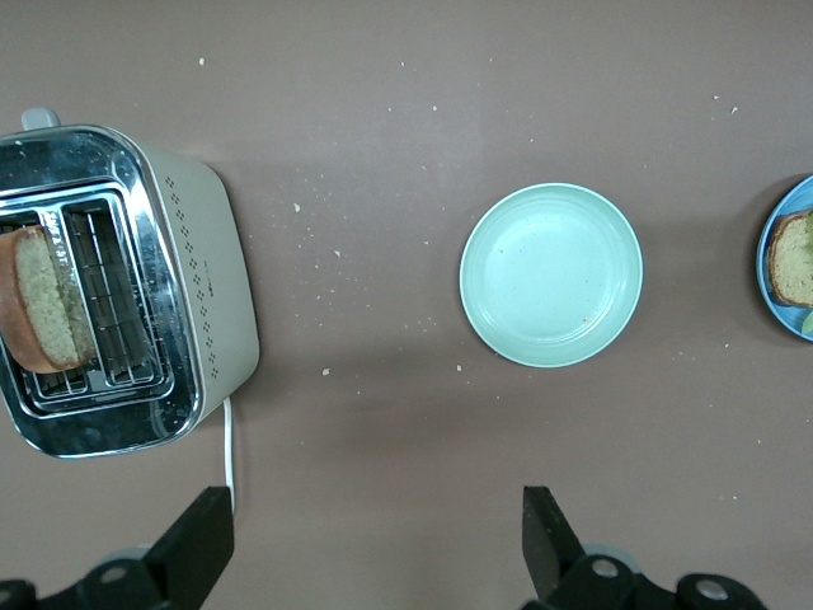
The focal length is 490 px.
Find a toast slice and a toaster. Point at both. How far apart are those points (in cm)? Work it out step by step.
Toast slice: at (46, 331), depth ≈ 33.7 cm
Toaster: at (136, 219), depth ≈ 35.7 cm
Gap across the image ≈ 9.6 cm
Depth gap = 35.7 - 33.7 = 2.0 cm
Straight-line distance = √(gap across the image² + depth gap²) = √(9.6² + 2.0²) = 9.8 cm
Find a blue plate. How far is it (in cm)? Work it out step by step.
Pixel: (551, 267)
Edges: (551, 183), (551, 366)
Apparent size = 366 - 183 = 183 px
Real size ≈ 19.9 cm
Depth = focal length × real size / apparent size = 490 × 19.9 / 183 = 53.3 cm
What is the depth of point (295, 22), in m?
0.507
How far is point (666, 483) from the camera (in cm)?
59.1
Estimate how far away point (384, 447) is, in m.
0.578
